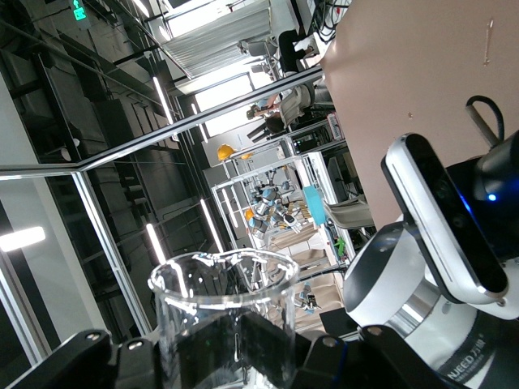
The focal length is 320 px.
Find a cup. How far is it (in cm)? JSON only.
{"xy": [225, 309], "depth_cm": 9.5}
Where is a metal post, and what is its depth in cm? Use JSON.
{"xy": [82, 180], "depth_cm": 135.8}
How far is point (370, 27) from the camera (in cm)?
73.2
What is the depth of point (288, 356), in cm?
9.9
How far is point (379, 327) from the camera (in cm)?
10.5
